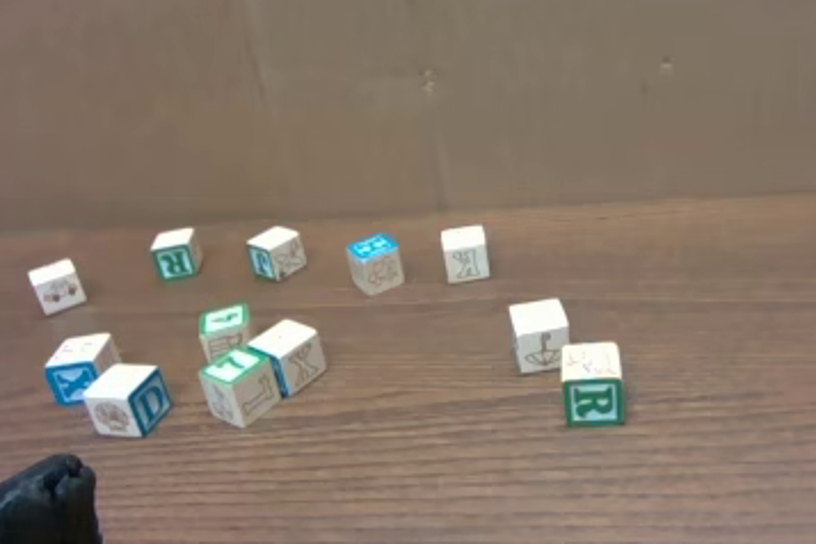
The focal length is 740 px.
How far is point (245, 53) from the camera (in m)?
0.645
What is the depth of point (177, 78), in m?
0.669
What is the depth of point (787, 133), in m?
0.587
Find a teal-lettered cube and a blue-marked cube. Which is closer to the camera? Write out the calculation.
Teal-lettered cube: at (590, 357), depth ≈ 38.6 cm
Blue-marked cube: at (83, 357), depth ≈ 45.4 cm
Depths: 38.6 < 45.4
Answer: teal-lettered cube
